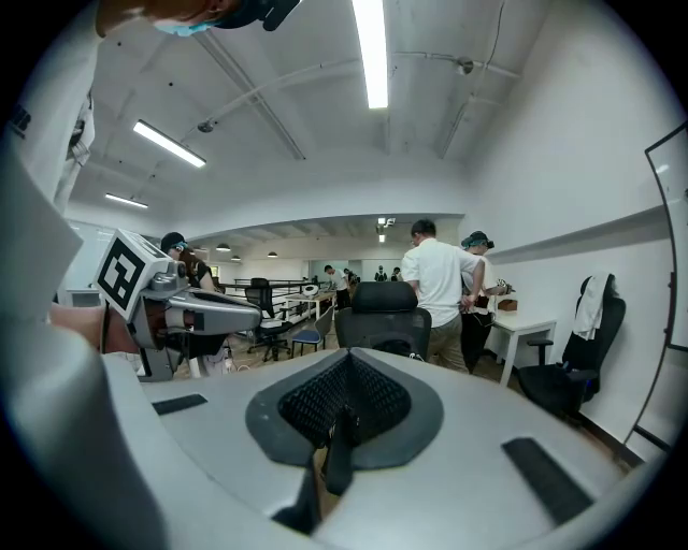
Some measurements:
- distance from camera to pixel (261, 260) (cm): 542
- pixel (281, 176)–pixel (248, 294) distance (cm): 226
- camera depth of pixel (205, 330) (cm): 13
- pixel (415, 210) distance from viewpoint (cm): 228
